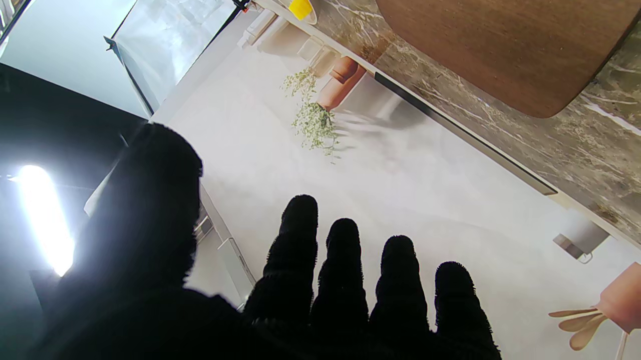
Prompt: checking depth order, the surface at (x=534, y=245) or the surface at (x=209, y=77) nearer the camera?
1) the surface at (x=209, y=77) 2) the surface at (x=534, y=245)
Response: 2

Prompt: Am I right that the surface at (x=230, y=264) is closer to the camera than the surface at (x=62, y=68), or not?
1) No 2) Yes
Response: 2

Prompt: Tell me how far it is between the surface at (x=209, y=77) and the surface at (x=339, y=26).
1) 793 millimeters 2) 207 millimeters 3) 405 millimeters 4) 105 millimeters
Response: 1

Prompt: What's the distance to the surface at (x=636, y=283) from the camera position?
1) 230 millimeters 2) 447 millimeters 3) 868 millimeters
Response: 2

